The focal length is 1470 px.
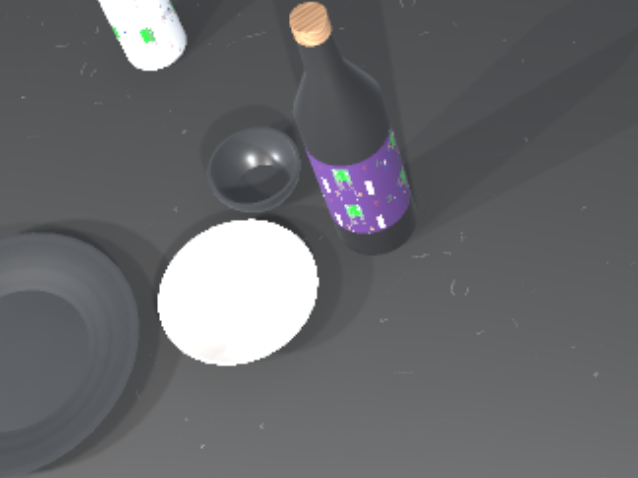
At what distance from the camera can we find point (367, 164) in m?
1.234

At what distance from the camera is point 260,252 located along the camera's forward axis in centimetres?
137.3

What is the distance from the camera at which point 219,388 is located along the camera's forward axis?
1.319 meters

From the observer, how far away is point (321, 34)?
112.2 cm

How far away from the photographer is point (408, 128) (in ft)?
4.659

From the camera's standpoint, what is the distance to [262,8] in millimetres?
1537

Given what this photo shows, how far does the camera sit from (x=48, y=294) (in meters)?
1.404

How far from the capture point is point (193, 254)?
4.513 ft

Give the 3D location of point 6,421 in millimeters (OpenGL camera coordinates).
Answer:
(-283, -165, -1342)

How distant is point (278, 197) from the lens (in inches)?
53.83
